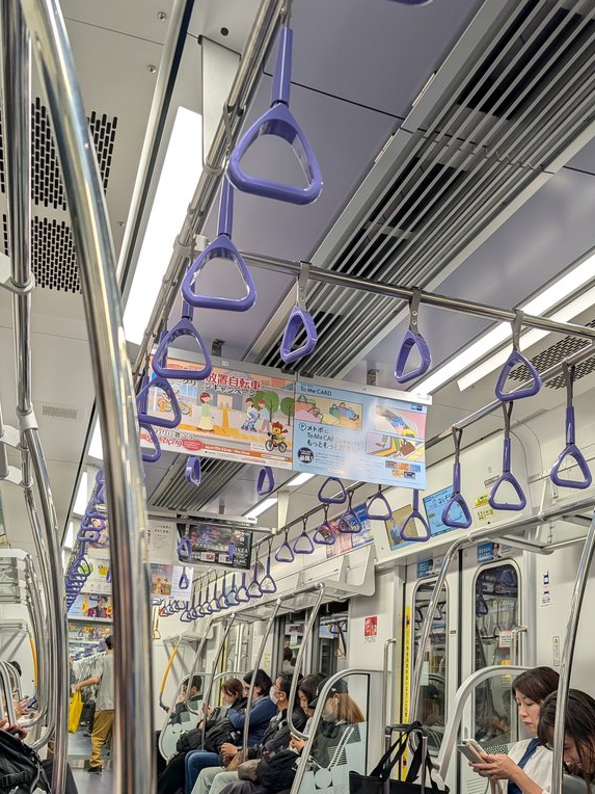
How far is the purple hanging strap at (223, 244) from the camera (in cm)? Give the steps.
Edges: (222, 178), (251, 308)
Physical span ≈ 34.8 cm
Apparent span = √((251 - 222)² + (308 - 178)²) = 133 px
Focal length ≈ 770 px
Distance = focal length × physical span / apparent span = 770 × 34.8 / 133 = 201.5 cm
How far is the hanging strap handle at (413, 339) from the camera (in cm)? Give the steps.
Edges: (420, 291), (398, 384)
Physical span ≈ 34.4 cm
Apparent span = √((420 - 398)² + (384 - 291)²) = 96 px
Distance = focal length × physical span / apparent span = 770 × 34.4 / 96 = 275.9 cm
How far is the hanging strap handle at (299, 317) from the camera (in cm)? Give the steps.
Edges: (308, 265), (283, 364)
Physical span ≈ 33.4 cm
Apparent span = √((308 - 283)² + (364 - 265)²) = 102 px
Distance = focal length × physical span / apparent span = 770 × 33.4 / 102 = 252.1 cm
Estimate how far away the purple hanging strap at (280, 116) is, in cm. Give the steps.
Edges: (281, 27), (316, 200)
Physical span ≈ 32.3 cm
Apparent span = √((316 - 281)² + (200 - 27)²) = 177 px
Distance = focal length × physical span / apparent span = 770 × 32.3 / 177 = 140.5 cm
